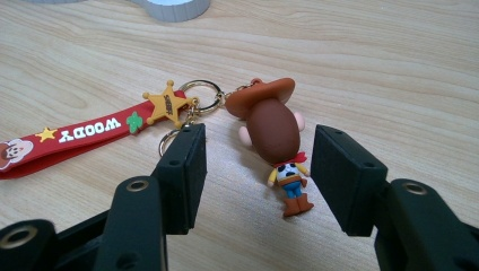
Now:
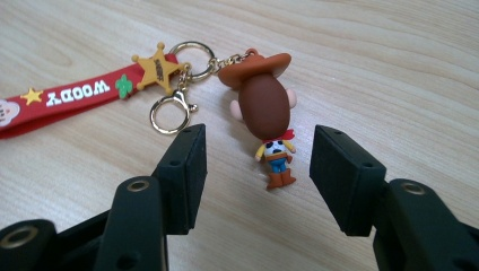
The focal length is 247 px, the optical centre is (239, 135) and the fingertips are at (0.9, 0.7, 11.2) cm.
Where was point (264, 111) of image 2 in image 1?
[272, 132]
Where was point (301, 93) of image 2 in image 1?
[308, 119]
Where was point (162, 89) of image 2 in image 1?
[171, 123]
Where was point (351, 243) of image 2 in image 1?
out of view
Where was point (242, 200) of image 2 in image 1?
[257, 231]
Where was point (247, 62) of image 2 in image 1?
[252, 88]
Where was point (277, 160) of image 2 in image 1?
[291, 184]
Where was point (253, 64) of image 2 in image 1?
[258, 89]
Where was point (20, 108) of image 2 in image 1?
[34, 146]
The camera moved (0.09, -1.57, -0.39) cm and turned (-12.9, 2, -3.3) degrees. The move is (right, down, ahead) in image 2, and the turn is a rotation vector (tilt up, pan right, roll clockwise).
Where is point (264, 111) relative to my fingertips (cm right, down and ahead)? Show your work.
Same point in image 1: (272, 132)
Lens distortion: small
Corrected for the turn = (272, 132) rotated by (12.9, -2, 3.3) degrees = (266, 77)
Shift in y = 77 - 111 = -34 px
Pixels from centre = 77 - 135 = -58 px
Depth = (focal length * move down - pixels from centre * move ahead) / shift = (247 * (-1.57) - (-58) * (-0.39)) / (-34) = (-387.79 - 22.62) / (-34) = -410.41 / (-34) = 12.1 cm
Right of the camera = (x - centre x) * depth / focal length = (264 - 239) * 12.1 / 247 = 1.2 cm
Down from the camera = (y - centre y) * depth / focal length = (111 - 135) * 12.1 / 247 = -1.2 cm
Offset = (right, down, depth) - fingertips = (1.2, -1.2, 12.1) - (0.9, 0.7, 11.2) = (0.3, -1.9, 0.9) cm
Between the fingers? maybe
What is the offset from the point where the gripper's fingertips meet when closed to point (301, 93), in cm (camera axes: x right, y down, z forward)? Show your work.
Same point in image 1: (308, 119)
Lens distortion: small
Corrected for the turn = (308, 119) rotated by (12.9, -2, 3.3) degrees = (304, 66)
Shift in y = 66 - 93 = -27 px
Pixels from centre = 66 - 135 = -69 px
Depth = (focal length * move down - pixels from centre * move ahead) / shift = (247 * (-1.57) - (-69) * (-0.39)) / (-27) = (-387.79 - 26.91) / (-27) = -414.7 / (-27) = 15.4 cm
Right of the camera = (x - centre x) * depth / focal length = (301 - 239) * 15.4 / 247 = 3.9 cm
Down from the camera = (y - centre y) * depth / focal length = (93 - 135) * 15.4 / 247 = -2.6 cm
Offset = (right, down, depth) - fingertips = (3.9, -2.6, 15.4) - (0.9, 0.7, 11.2) = (3.0, -3.3, 4.2) cm
Between the fingers? no
